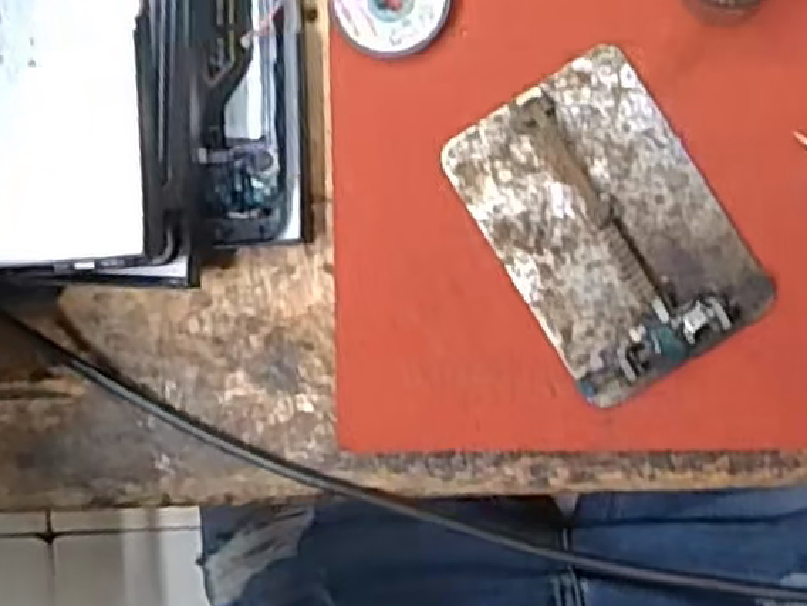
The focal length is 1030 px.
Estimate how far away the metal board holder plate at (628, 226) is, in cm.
37.8
